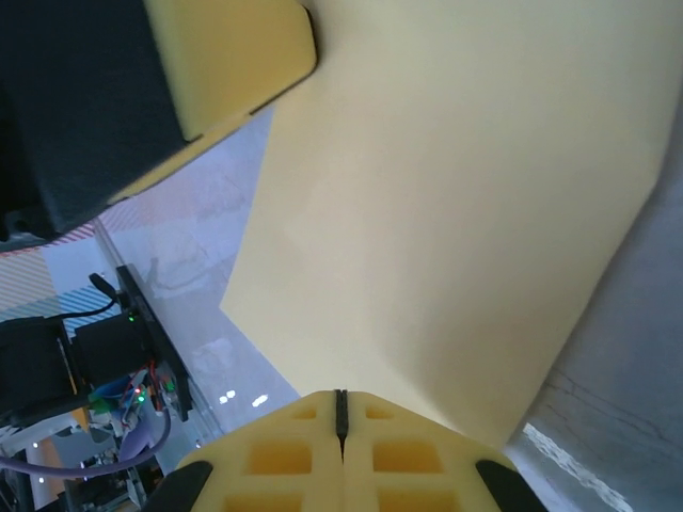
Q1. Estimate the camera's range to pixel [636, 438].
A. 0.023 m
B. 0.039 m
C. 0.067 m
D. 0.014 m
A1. C

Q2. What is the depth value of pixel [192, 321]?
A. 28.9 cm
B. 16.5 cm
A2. A

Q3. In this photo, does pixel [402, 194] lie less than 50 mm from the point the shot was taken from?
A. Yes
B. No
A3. B

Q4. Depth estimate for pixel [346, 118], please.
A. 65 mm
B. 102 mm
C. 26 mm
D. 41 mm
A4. B

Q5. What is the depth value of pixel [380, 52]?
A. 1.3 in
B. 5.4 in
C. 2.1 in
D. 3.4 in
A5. D

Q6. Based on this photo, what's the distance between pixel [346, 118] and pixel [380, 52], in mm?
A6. 19 mm.

